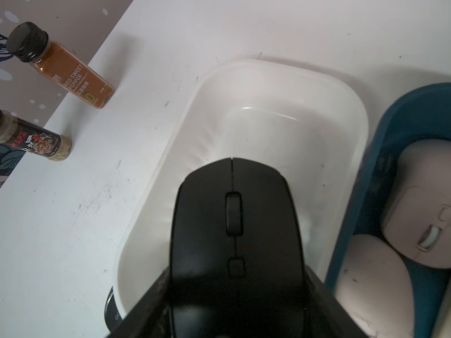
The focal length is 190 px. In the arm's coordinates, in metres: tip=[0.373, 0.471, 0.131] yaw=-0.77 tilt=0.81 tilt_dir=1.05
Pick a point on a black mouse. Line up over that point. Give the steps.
Black mouse: pixel (237, 290)
Where the gripper would land: (239, 274)
Gap right in the picture ≈ 0.006 m
Gap up in the picture ≈ 0.000 m
Picture right, in the arm's axes = (cos(yaw), sin(yaw)) = (cos(-0.77), sin(-0.77)) = (0.718, -0.696)
Picture up, in the arm's axes = (-sin(yaw), cos(yaw)) = (0.696, 0.718)
Move = gap right * picture right + gap up * picture up = 0.006 * (0.718, -0.696) + 0.000 * (0.696, 0.718) = (0.004, -0.004) m
Target = tip + move = (0.373, 0.471) + (0.004, -0.004) = (0.377, 0.467) m
Distance to move = sqrt(0.004^2 + (-0.004)^2) = 0.006 m
Lined up before the move (within 0.02 m)? 0.006 < 0.02, so yes
